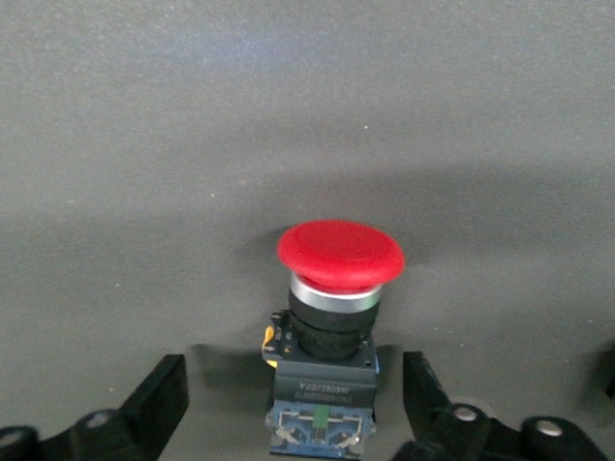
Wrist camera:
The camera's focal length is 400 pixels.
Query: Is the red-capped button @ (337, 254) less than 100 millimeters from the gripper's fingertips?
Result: Yes
